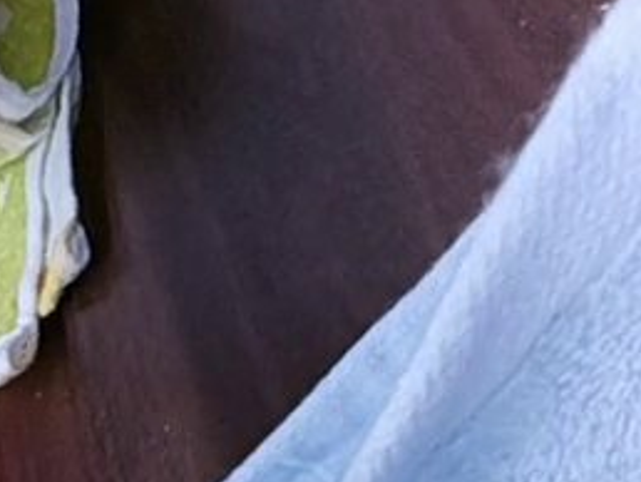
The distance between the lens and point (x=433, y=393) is 10 cm.
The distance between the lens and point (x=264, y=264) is 16 cm.
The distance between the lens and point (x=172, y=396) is 17 cm.
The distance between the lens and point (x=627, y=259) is 9 cm.
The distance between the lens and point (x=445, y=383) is 10 cm.
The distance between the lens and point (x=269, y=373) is 15 cm.
